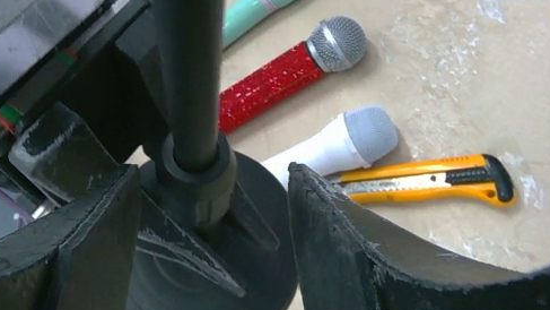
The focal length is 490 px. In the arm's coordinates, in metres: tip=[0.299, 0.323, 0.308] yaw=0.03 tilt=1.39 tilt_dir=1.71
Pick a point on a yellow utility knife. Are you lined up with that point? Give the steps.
Yellow utility knife: at (470, 177)
Spot straight below the gripper: (211, 175)
Error right in the picture ~ 0.053 m
Error up in the picture ~ 0.075 m
Picture right, in the arm's axes = (cos(yaw), sin(yaw)) = (cos(0.03), sin(0.03)) = (1.000, 0.030)
Picture up, in the arm's axes = (-sin(yaw), cos(yaw)) = (-0.030, 1.000)
Move = error right * picture right + error up * picture up = 0.053 * (1.000, 0.030) + 0.075 * (-0.030, 1.000) = (0.051, 0.077) m
Target = tip + move = (0.299, 0.323) + (0.051, 0.077) = (0.350, 0.400) m
Distance to move = sqrt(0.051**2 + 0.077**2) = 0.092 m
Lined up (within 0.02 m)? 0.092 >= 0.02, so no
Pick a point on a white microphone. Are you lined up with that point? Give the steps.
White microphone: at (357, 138)
Spot straight below the gripper: (211, 175)
Error right in the picture ~ -0.018 m, ignoring height (the point only appears right of the landing spot because of the viewpoint)
Error up in the picture ~ 0.114 m
Picture right, in the arm's axes = (cos(yaw), sin(yaw)) = (cos(0.03), sin(0.03)) = (1.000, 0.030)
Picture up, in the arm's axes = (-sin(yaw), cos(yaw)) = (-0.030, 1.000)
Move = error right * picture right + error up * picture up = -0.018 * (1.000, 0.030) + 0.114 * (-0.030, 1.000) = (-0.021, 0.113) m
Target = tip + move = (0.299, 0.323) + (-0.021, 0.113) = (0.278, 0.436) m
Distance to move = sqrt((-0.021)**2 + 0.113**2) = 0.115 m
Lined up (within 0.02 m)? 0.115 >= 0.02, so no
